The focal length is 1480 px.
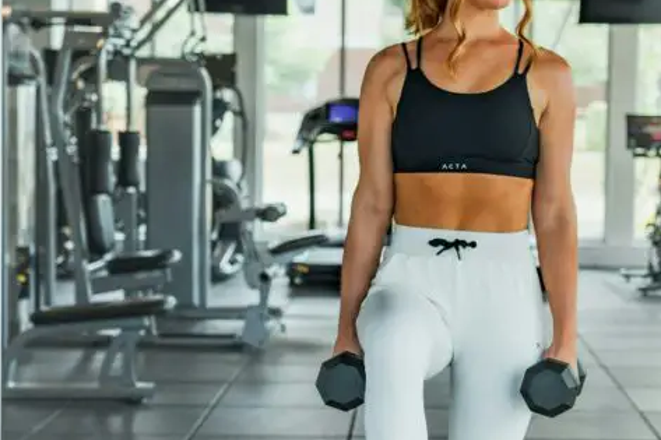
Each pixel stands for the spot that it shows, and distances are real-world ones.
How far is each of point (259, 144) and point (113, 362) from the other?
8333mm

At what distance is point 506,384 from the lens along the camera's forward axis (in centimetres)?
240

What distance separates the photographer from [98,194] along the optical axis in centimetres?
802

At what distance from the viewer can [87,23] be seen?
8.30 meters

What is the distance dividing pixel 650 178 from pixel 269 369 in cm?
897

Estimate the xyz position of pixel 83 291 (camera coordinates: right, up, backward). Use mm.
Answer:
(-1279, -372, -7821)

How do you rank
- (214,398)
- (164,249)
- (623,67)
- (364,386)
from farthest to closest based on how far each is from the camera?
(623,67), (164,249), (214,398), (364,386)

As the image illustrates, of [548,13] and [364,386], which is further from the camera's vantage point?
[548,13]

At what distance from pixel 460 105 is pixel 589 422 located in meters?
4.22

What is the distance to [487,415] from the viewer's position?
2422 mm

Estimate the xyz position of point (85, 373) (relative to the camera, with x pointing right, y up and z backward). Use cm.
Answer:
(-124, -78, -764)

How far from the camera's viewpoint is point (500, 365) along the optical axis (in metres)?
2.39

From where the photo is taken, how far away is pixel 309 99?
16159 mm

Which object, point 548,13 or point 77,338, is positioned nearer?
point 77,338

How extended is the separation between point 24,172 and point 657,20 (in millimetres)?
6432

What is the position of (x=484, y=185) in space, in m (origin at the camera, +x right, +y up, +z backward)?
(0.25, 0.06, -2.40)

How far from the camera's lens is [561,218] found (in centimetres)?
250

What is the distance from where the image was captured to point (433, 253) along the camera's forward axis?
240cm

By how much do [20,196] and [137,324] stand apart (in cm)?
154

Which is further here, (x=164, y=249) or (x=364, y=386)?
(x=164, y=249)

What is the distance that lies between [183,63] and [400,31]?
21.2ft

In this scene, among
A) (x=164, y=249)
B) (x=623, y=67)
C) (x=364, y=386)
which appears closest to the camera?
(x=364, y=386)

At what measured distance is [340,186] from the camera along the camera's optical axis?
52.0ft
